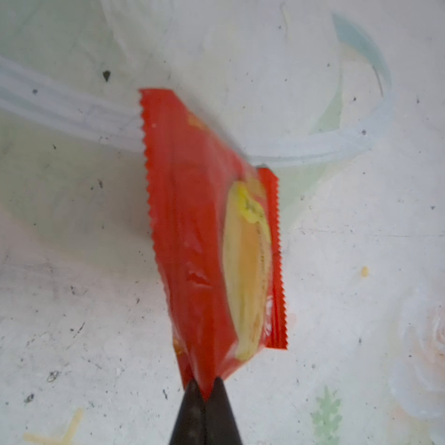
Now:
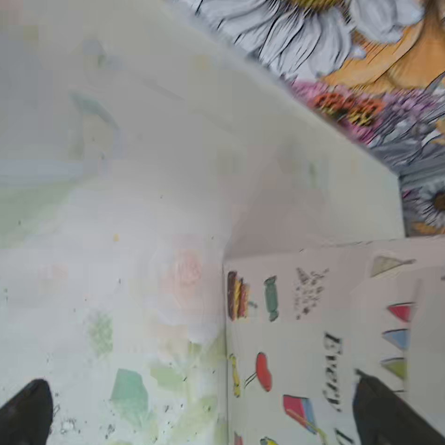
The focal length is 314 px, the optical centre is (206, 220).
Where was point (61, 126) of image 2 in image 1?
[313, 74]
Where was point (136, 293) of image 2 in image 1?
[378, 362]
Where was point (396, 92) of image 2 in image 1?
out of view
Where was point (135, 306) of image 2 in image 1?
[374, 383]
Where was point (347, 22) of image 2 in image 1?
out of view
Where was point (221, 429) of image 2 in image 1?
out of view
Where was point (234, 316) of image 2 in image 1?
out of view
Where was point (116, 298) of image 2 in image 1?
[352, 368]
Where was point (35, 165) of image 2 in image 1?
[273, 139]
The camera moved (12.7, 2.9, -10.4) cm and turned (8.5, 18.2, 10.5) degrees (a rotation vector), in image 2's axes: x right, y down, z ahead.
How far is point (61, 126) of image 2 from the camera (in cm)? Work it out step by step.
Match in image 1: (313, 74)
Lens distortion: small, but non-square pixels can throw off triangulation
Depth by eye ≈ 30.0 cm
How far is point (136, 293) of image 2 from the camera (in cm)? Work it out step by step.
Match in image 1: (378, 362)
Lens distortion: small, but non-square pixels can throw off triangulation
Depth by eye ≈ 31.0 cm
